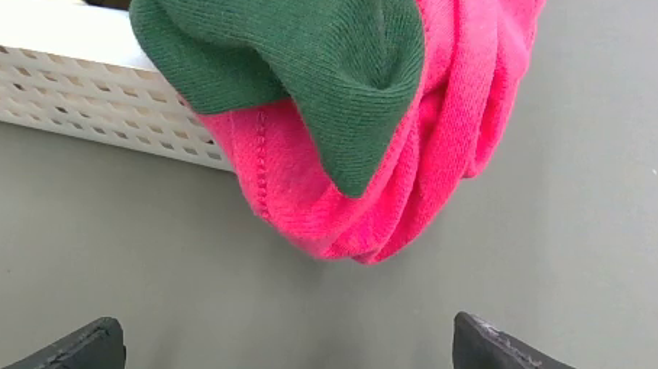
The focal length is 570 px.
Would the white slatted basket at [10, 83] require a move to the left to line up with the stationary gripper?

no

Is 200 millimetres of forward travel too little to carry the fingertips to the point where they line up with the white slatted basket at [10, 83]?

no

